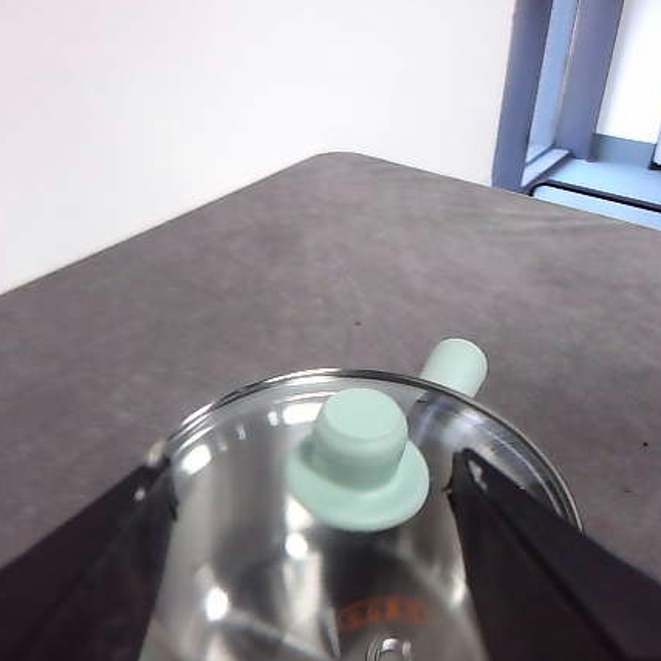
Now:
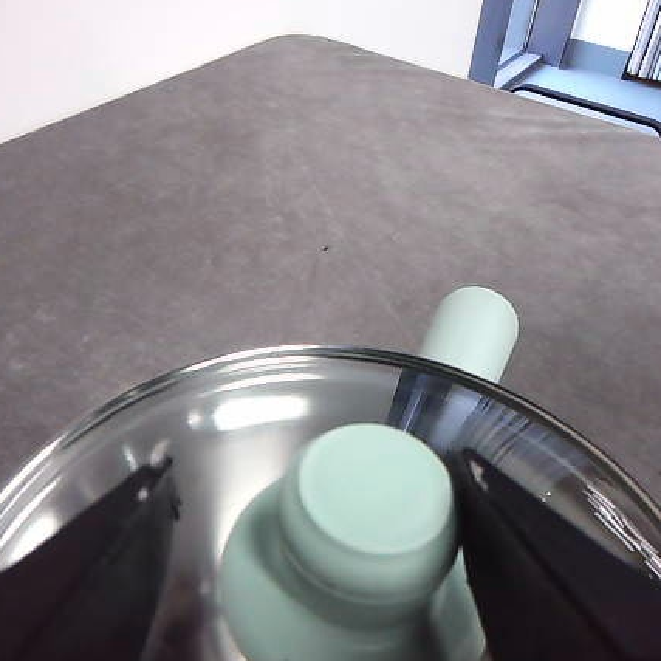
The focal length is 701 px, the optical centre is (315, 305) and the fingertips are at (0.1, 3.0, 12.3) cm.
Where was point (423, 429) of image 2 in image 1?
[409, 420]
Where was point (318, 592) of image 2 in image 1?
[339, 468]
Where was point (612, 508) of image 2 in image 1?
[515, 456]
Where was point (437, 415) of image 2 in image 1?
[421, 413]
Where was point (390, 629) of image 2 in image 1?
[376, 488]
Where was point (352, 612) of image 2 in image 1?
[354, 478]
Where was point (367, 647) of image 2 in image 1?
[365, 498]
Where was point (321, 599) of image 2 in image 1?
[337, 473]
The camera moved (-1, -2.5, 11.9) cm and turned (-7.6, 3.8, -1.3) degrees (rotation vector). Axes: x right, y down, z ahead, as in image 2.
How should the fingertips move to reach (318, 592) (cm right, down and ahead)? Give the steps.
In image 1: (339, 468)
Lens distortion: small
Without the rotation = (339, 468) rotated by (7.6, -3.8, 1.3) degrees = (290, 372)
Shift in y = 372 - 592 = -220 px
Pixels from centre = 372 - 305 = 67 px
Depth = (focal length * move down - pixels from centre * move ahead) / shift = (701 * (-2.5) - 67 * 11.9) / (-220) = (-1752.5 - 797.3) / (-220) = -2549.8 / (-220) = 11.6 cm
Right of the camera = (x - centre x) * depth / focal length = (318 - 315) * 11.6 / 701 = 0.0 cm
Down from the camera = (y - centre y) * depth / focal length = (592 - 305) * 11.6 / 701 = 4.7 cm
Offset = (right, down, depth) - fingertips = (0.0, 4.7, 11.6) - (0.1, 3.0, 12.3) = (-0.1, 1.7, -0.7) cm
Is that point where the fingertips would close? maybe
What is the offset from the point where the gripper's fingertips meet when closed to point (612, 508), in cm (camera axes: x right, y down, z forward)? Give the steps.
In image 1: (515, 456)
Lens distortion: small
Without the rotation = (515, 456) rotated by (7.6, -3.8, 1.3) degrees = (460, 363)
Shift in x = 460 - 612 = -152 px
Pixels from centre = 460 - 315 = 145 px
Depth = (focal length * move right - pixels from centre * move ahead) / shift = (701 * (-1) - 145 * 11.9) / (-152) = (-701 - 1725.5) / (-152) = -2426.5 / (-152) = 16.0 cm
Right of the camera = (x - centre x) * depth / focal length = (612 - 315) * 16.0 / 701 = 6.8 cm
Down from the camera = (y - centre y) * depth / focal length = (508 - 305) * 16.0 / 701 = 4.6 cm
Offset = (right, down, depth) - fingertips = (6.8, 4.6, 16.0) - (0.1, 3.0, 12.3) = (6.7, 1.6, 3.7) cm
Is that point where the fingertips would close? no
